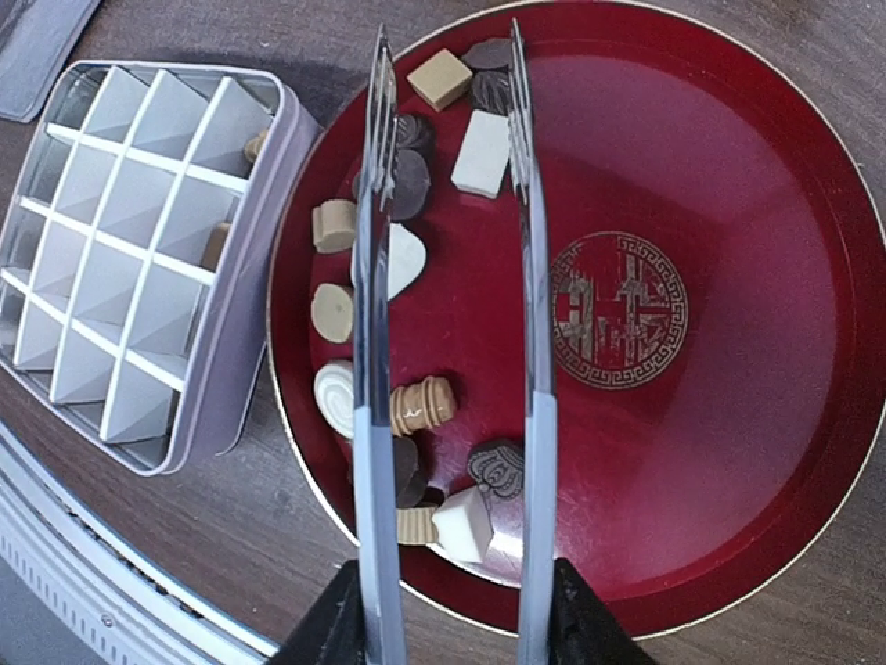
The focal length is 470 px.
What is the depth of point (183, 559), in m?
0.224
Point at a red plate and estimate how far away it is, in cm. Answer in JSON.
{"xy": [717, 256], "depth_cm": 19.3}
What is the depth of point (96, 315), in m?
0.195
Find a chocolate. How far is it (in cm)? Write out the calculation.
Pixel: (496, 460)
Edges: (496, 439), (496, 495)
Size in the image = 495 - 439 = 56 px
True size ~ 2.4 cm
Depth = focal length * true size / size in the image = 470 * 2.4 / 56 = 20.1 cm
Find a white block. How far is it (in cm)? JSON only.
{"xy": [485, 153], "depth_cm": 19.2}
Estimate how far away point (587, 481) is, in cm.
19.8
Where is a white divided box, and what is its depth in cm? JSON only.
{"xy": [136, 342], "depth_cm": 18.0}
